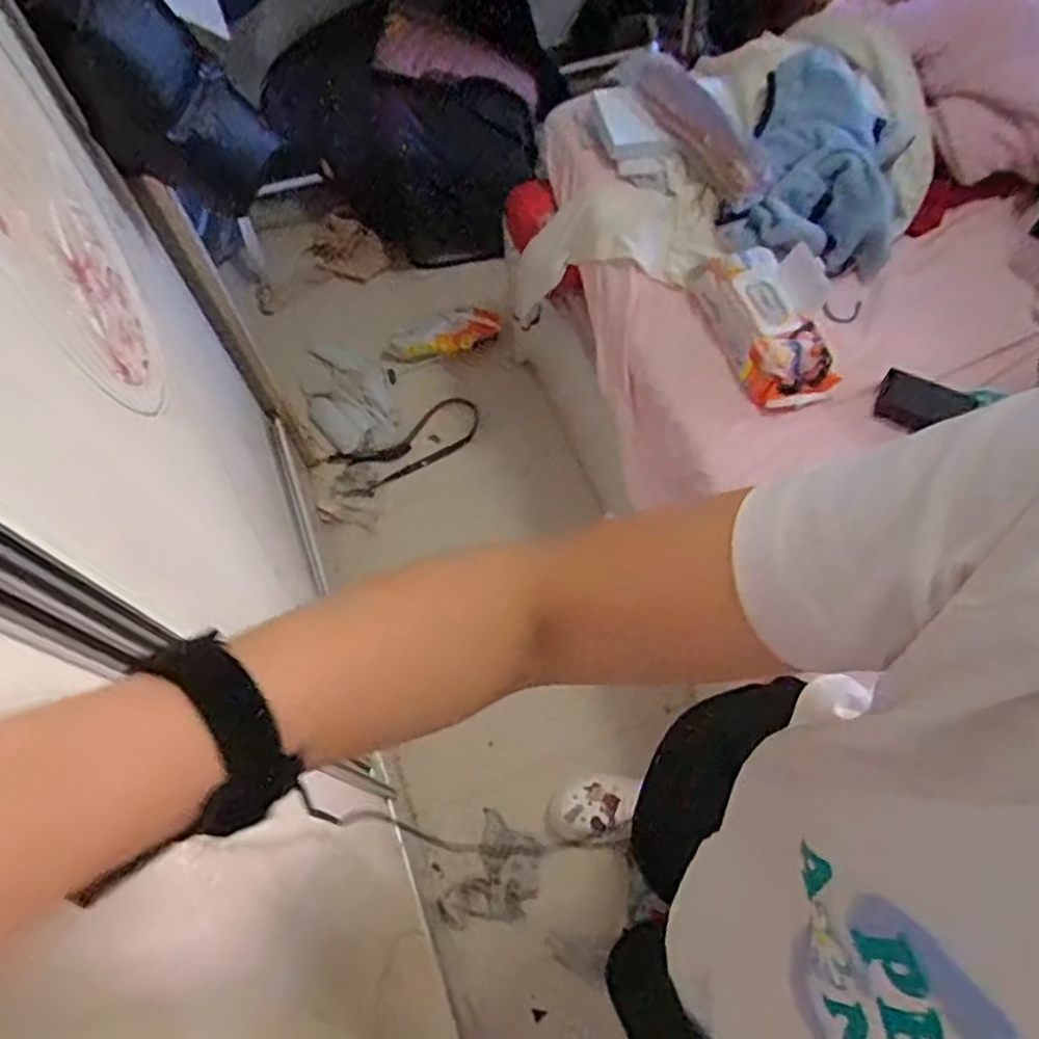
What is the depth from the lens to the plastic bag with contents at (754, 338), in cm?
101.7
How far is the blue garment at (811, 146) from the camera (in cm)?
113.8
